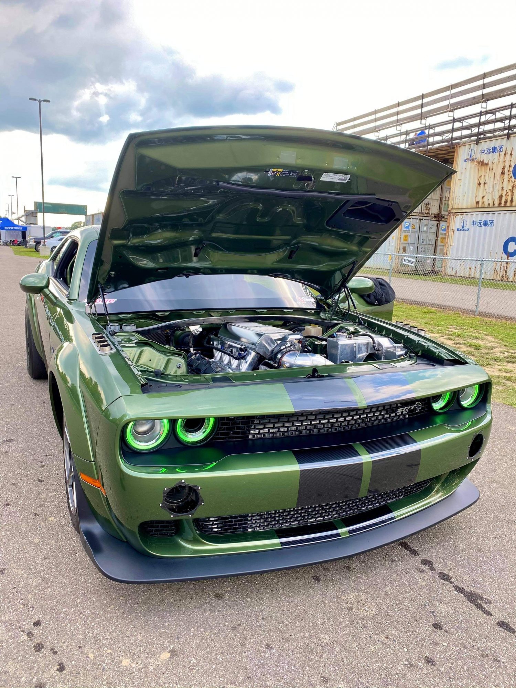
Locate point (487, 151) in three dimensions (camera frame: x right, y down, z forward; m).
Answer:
(7.64, -6.42, 15.98)

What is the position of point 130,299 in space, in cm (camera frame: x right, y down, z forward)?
(-83, -29, 311)

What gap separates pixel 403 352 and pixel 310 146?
1.28m

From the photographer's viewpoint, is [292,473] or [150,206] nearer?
[292,473]

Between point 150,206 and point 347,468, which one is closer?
point 347,468

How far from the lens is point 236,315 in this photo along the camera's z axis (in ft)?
11.0

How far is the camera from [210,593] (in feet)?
6.67

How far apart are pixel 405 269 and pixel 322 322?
49.3ft

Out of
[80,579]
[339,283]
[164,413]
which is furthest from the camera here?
[339,283]

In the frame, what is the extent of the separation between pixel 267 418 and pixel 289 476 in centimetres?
24

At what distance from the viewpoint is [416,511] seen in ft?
7.34

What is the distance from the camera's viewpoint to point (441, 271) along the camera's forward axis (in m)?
17.0

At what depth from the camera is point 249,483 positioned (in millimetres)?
1760

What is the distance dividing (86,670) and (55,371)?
53.2 inches

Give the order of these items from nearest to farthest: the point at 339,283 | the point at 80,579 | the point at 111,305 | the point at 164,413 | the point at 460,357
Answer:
1. the point at 164,413
2. the point at 80,579
3. the point at 460,357
4. the point at 111,305
5. the point at 339,283

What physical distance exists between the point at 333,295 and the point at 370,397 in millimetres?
1834

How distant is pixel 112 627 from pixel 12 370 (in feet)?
12.4

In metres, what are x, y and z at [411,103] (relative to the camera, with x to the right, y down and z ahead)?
(7.19, -11.24, 22.44)

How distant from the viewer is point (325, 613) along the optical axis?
1940 millimetres

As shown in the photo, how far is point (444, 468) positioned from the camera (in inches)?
87.7

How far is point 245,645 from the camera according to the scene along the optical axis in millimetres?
1772

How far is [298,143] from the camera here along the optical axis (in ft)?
7.21

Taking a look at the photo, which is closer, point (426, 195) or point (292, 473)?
point (292, 473)
